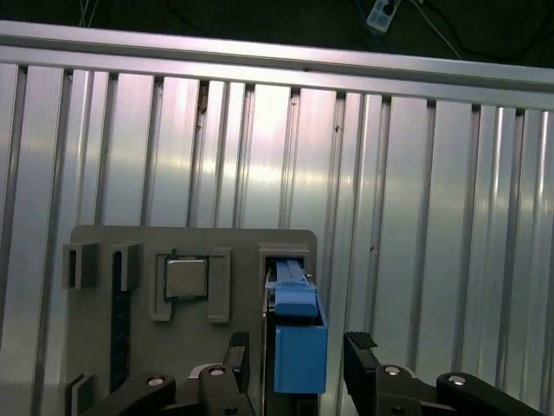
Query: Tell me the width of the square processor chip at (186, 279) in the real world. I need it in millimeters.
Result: About 32 millimeters, judging by the image.
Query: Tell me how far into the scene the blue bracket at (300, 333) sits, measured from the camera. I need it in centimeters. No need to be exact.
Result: It's roughly 14 centimeters from the lens.
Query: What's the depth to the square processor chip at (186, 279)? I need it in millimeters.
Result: Depth: 277 millimeters.
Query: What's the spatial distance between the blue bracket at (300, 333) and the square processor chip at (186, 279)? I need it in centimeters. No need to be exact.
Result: They're about 16 centimeters apart.
